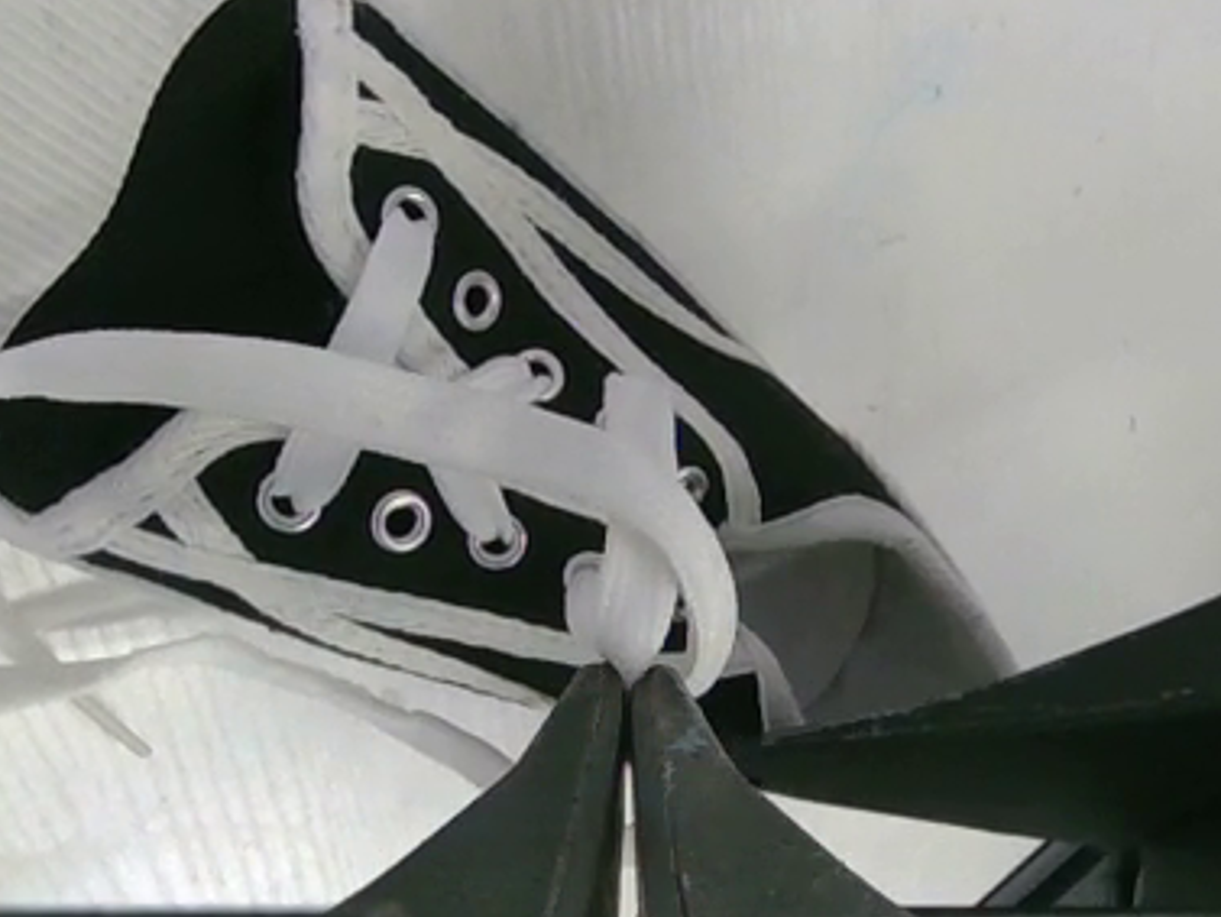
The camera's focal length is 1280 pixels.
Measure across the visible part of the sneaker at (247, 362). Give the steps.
True size ≈ 10.9 cm
Opposite edges: (12, 657), (465, 90)
Apparent size = sqrt((465 - 12)^2 + (657 - 90)^2) = 726 px
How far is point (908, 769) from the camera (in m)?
0.202
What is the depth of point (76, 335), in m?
0.149
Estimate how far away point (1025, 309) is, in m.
0.368
